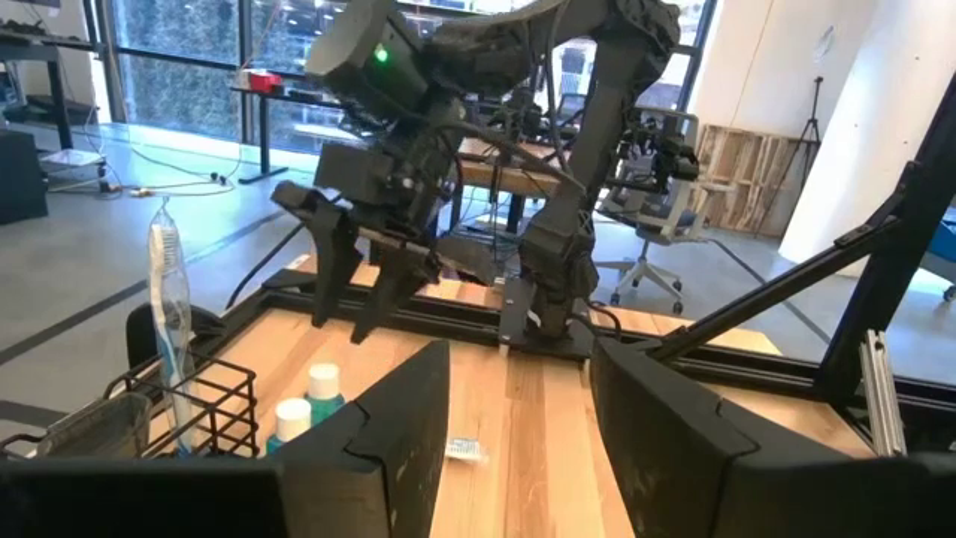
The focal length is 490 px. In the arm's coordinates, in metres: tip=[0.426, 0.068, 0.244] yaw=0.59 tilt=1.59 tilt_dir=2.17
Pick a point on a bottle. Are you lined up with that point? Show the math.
Bottle: pixel (323, 396)
Where the gripper would land, going straight down: below the image
Error right in the image ~ -0.110 m
Error up in the image ~ 0.218 m
Image right, in the arm's axes = (cos(yaw), sin(yaw)) = (cos(0.59), sin(0.59)) = (0.831, 0.556)
Image up, in the arm's axes = (-sin(yaw), cos(yaw)) = (-0.556, 0.831)
Move = error right * image right + error up * image up = -0.110 * (0.831, 0.556) + 0.218 * (-0.556, 0.831) = (-0.213, 0.120) m
Goal = tip + move = (0.426, 0.068) + (-0.213, 0.120) = (0.213, 0.188) m
Distance to move = sqrt((-0.213)**2 + 0.120**2) = 0.244 m
Lined up (within 0.02 m)? 0.244 >= 0.02, so no
